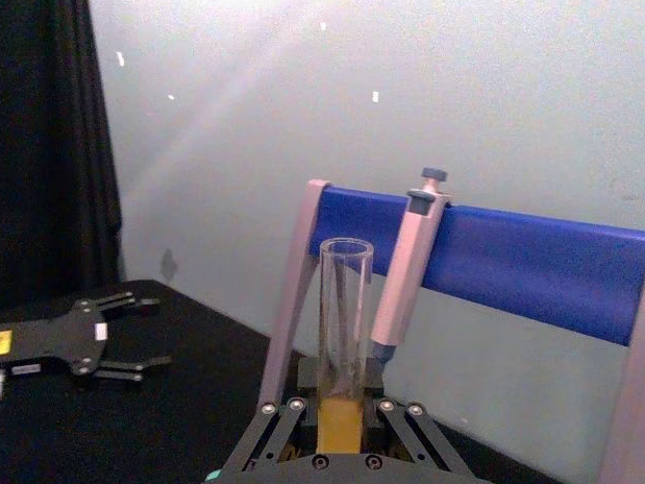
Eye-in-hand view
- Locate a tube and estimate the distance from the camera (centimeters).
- (345, 303), 13 centimetres
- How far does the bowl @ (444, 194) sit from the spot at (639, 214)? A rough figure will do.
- not visible
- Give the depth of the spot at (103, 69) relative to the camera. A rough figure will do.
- 88 centimetres
